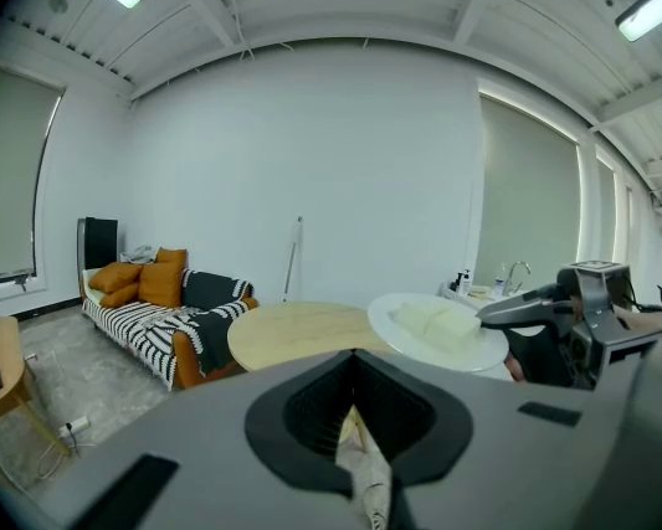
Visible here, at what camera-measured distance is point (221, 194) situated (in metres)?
1.317

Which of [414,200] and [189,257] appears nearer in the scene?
[414,200]

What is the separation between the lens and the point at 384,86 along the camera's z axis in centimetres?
99.5

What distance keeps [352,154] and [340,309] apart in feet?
3.195

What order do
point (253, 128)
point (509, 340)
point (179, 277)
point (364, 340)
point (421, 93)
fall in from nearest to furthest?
1. point (509, 340)
2. point (364, 340)
3. point (421, 93)
4. point (253, 128)
5. point (179, 277)

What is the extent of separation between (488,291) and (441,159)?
3.132 feet

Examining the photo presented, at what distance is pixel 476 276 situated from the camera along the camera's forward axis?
3.542 ft

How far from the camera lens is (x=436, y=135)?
0.989m

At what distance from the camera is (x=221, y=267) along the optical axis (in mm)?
1396

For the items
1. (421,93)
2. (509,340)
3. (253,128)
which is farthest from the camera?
(253,128)

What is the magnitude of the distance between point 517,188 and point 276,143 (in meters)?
1.832

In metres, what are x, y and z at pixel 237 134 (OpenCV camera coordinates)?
(-0.755, -1.007, 1.235)

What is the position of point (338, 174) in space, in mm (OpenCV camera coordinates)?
(40, -592, 1149)

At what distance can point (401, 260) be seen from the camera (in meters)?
1.148

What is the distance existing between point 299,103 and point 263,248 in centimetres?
110.6

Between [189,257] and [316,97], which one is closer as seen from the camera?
[316,97]

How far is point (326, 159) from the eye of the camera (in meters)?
1.149

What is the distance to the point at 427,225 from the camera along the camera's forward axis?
3.568 feet

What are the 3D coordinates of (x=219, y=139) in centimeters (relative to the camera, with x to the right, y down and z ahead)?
(-94.0, -100.8, 126.7)

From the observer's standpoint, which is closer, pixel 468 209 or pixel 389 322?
pixel 389 322

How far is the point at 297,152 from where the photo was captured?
1.175 metres

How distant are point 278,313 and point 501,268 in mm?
1374

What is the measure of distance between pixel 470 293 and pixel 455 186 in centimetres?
71.0
